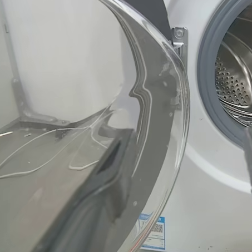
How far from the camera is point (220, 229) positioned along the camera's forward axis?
1.907 feet

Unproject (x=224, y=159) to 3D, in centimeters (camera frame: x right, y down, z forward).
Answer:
(19.2, 6.6, 51.8)

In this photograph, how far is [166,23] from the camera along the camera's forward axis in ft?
1.228

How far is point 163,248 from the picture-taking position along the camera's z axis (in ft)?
2.186

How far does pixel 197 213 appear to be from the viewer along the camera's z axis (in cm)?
58.0

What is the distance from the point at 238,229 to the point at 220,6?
0.458m

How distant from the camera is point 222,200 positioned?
0.541 metres

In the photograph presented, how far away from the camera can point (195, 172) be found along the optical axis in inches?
20.97

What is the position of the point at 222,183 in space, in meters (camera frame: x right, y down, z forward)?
(0.190, 0.117, 0.522)

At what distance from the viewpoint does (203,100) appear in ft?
1.583

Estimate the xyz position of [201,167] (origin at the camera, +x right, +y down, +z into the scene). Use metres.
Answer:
(0.146, 0.082, 0.526)

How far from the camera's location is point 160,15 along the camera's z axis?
36.0 centimetres

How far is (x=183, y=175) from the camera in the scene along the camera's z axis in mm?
543
